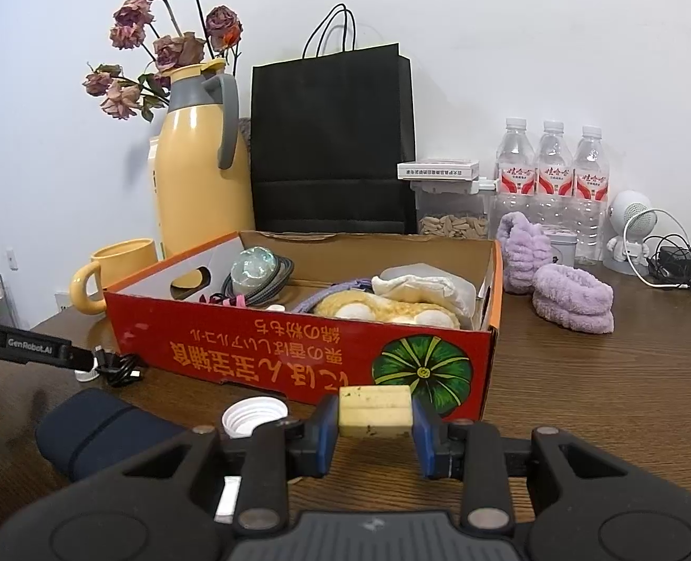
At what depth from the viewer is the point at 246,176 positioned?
521mm

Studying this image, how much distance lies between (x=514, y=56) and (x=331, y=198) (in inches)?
15.07

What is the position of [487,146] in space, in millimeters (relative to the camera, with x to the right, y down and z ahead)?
(228, -224, 586)

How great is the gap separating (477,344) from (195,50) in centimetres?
58.2

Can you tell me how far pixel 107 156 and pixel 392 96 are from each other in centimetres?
77.7

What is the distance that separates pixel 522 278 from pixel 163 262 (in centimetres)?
39.5

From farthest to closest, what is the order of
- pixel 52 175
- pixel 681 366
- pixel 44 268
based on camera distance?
pixel 44 268 → pixel 52 175 → pixel 681 366

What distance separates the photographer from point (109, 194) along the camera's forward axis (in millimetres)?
885

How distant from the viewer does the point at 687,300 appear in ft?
1.265

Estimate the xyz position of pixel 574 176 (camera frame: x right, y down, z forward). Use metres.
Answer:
(0.348, -0.168, 0.516)

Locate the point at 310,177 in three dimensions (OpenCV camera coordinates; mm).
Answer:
(-55, -159, 589)

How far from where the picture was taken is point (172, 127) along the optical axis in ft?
1.523

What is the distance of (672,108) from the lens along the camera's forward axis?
439 mm

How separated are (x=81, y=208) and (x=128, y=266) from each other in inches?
28.73

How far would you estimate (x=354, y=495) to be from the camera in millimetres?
180

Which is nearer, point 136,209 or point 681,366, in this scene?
point 681,366

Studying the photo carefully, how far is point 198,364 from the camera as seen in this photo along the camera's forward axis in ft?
0.935

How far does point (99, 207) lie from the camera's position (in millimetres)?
912

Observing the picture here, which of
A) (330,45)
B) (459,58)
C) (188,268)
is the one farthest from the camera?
(330,45)

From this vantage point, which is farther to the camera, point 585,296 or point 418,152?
point 418,152

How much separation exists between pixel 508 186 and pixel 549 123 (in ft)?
0.422

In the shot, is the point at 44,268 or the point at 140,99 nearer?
the point at 140,99

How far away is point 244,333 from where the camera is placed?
25.3 centimetres
